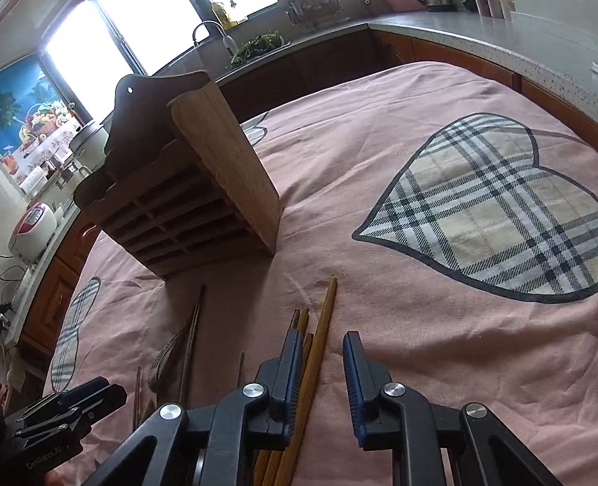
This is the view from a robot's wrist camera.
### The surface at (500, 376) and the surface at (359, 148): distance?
23.4 cm

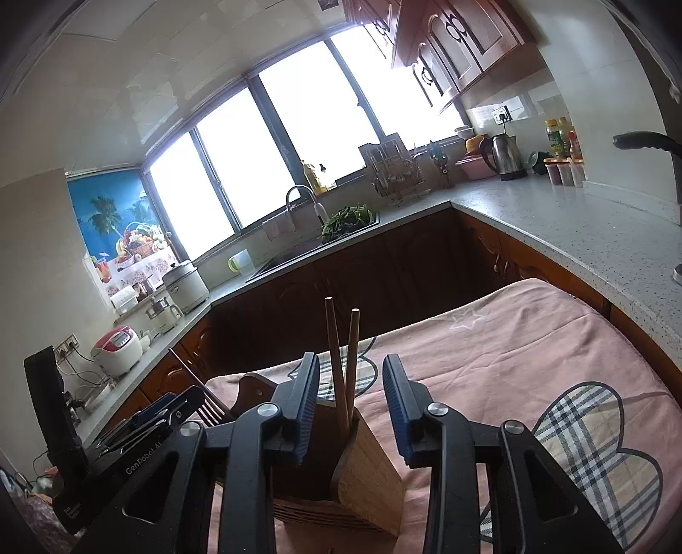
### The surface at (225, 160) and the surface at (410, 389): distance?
227.0 cm

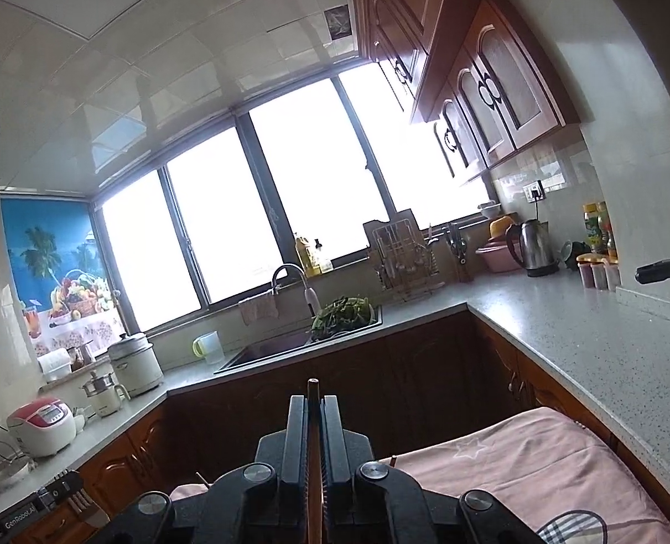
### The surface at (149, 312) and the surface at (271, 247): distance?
106.5 cm

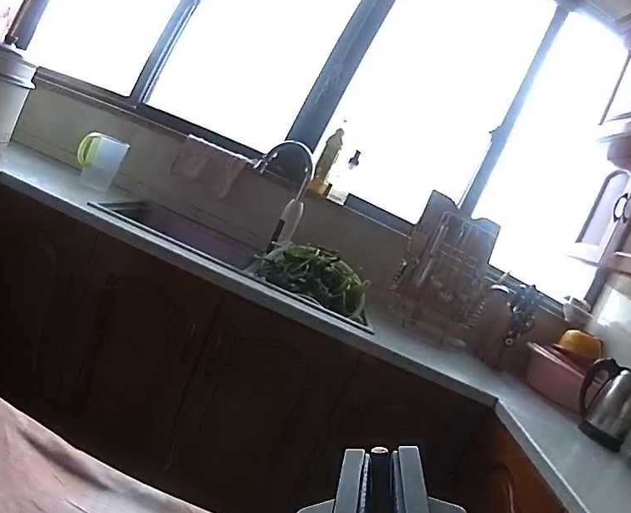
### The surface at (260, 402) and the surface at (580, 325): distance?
128.6 cm

